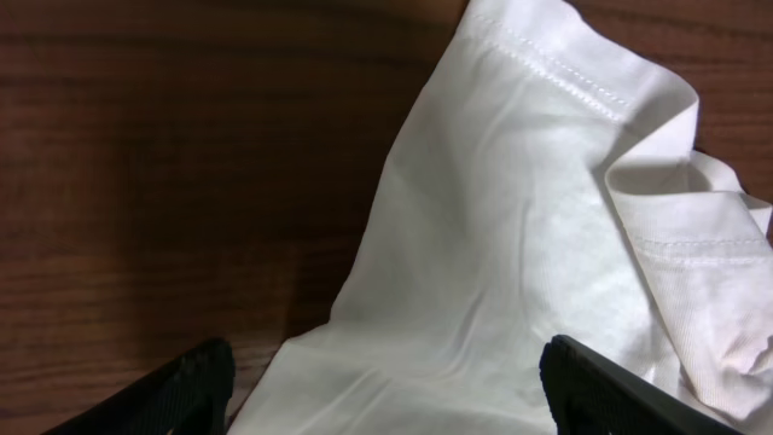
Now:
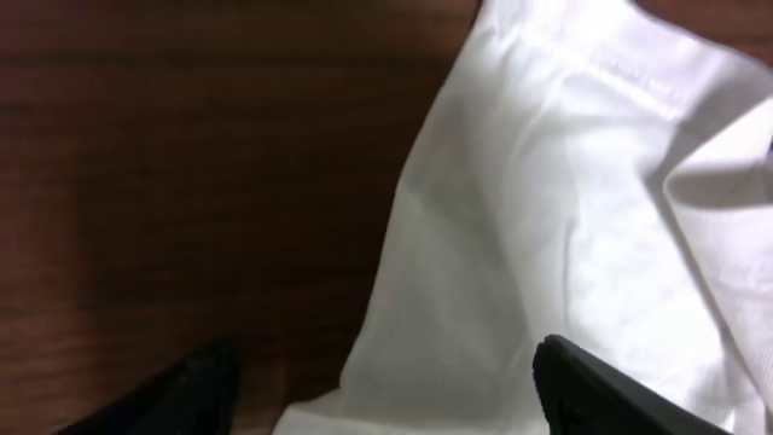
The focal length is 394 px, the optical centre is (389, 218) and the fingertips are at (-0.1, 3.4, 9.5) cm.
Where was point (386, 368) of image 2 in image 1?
[368, 310]
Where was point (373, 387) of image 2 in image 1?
[357, 325]
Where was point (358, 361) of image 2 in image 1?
[344, 303]
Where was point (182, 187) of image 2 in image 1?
[205, 154]
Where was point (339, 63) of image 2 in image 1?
[341, 59]
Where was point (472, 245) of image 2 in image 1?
[444, 217]
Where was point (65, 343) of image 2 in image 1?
[105, 278]
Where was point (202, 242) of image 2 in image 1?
[220, 200]
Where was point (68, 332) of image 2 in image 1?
[107, 269]
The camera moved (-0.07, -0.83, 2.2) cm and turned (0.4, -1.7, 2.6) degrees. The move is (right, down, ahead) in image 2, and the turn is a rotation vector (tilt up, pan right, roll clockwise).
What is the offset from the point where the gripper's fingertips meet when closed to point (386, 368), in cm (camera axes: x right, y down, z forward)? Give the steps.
Same point in image 1: (368, 310)
Lens distortion: small
Corrected for the turn = (368, 310) rotated by (-0.4, 1.7, -2.6) degrees = (384, 313)
Parallax in y = 313 - 368 = -55 px
Pixels from centre = 313 - 218 = 95 px
Depth = (focal length · move down - pixels from centre · move ahead) / parallax = (394 · (-0.83) - 95 · 2.2) / (-55) = (-327.02 - 209) / (-55) = -536.02 / (-55) = 9.7 cm
Right of the camera = (x - centre x) · depth / focal length = (386 - 389) · 9.7 / 394 = -0.1 cm
Down from the camera = (y - centre y) · depth / focal length = (368 - 218) · 9.7 / 394 = 3.7 cm
Offset = (right, down, depth) - fingertips = (-0.1, 3.7, 9.7) - (-0.1, 3.4, 9.5) = (0.0, 0.3, 0.2) cm
Would the fingertips close on that exact spot? yes
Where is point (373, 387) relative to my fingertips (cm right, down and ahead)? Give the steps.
Same point in image 1: (357, 325)
Lens distortion: small
Corrected for the turn = (357, 325) rotated by (-0.4, 1.7, -2.6) degrees = (374, 329)
Parallax in y = 329 - 387 = -58 px
Pixels from centre = 329 - 218 = 111 px
Depth = (focal length · move down - pixels from centre · move ahead) / parallax = (394 · (-0.83) - 111 · 2.2) / (-58) = (-327.02 - 244.2) / (-58) = -571.22 / (-58) = 9.8 cm
Right of the camera = (x - centre x) · depth / focal length = (373 - 389) · 9.8 / 394 = -0.4 cm
Down from the camera = (y - centre y) · depth / focal length = (387 - 218) · 9.8 / 394 = 4.2 cm
Offset = (right, down, depth) - fingertips = (-0.4, 4.2, 9.8) - (-0.1, 3.4, 9.5) = (-0.3, 0.8, 0.3) cm
Would the fingertips close on that exact spot? yes
